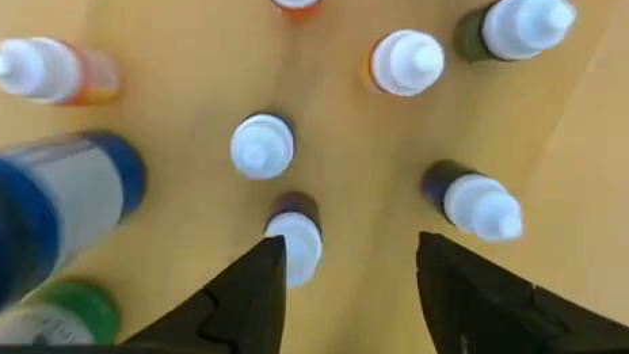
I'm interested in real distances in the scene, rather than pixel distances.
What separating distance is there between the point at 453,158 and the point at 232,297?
108 mm

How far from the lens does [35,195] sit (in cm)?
9.2

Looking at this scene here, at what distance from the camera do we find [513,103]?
0.15 meters

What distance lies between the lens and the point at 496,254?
0.529 ft

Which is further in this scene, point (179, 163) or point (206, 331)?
point (179, 163)

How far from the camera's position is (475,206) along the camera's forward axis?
0.411 ft

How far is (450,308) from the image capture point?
0.280 feet

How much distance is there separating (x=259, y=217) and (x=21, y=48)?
8.7 centimetres

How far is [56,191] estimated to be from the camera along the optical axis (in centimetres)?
9.9

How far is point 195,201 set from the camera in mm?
156

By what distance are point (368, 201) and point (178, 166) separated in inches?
2.68

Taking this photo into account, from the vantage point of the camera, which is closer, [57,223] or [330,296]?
[57,223]

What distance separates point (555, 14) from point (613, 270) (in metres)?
0.11

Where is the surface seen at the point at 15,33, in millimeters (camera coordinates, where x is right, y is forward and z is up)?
(-101, 144, 48)

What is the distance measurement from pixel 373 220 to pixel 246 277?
0.09 metres

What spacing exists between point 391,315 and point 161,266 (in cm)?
8.7

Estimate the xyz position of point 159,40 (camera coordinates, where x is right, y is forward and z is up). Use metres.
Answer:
(-0.052, 0.145, 0.046)

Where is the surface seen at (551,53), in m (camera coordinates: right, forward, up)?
(0.081, 0.149, 0.042)

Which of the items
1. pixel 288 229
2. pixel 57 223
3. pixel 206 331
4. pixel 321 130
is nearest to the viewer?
pixel 206 331

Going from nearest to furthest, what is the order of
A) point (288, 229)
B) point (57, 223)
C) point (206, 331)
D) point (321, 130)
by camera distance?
1. point (206, 331)
2. point (57, 223)
3. point (288, 229)
4. point (321, 130)

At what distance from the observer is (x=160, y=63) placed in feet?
0.48

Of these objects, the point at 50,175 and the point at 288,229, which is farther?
the point at 288,229

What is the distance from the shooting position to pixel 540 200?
0.16 m
